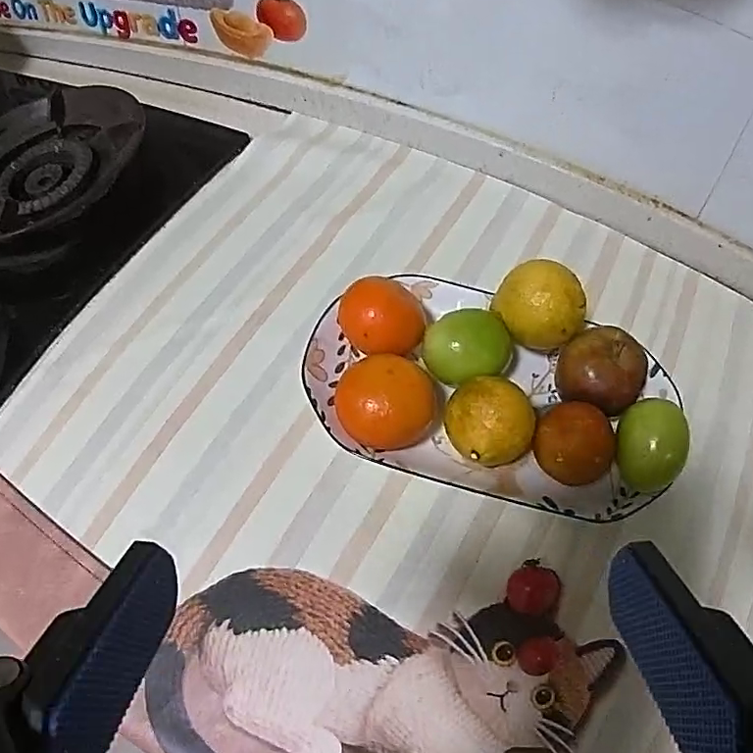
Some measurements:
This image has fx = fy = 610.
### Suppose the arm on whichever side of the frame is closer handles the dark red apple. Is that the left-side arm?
no

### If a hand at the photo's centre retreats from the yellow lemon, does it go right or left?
left

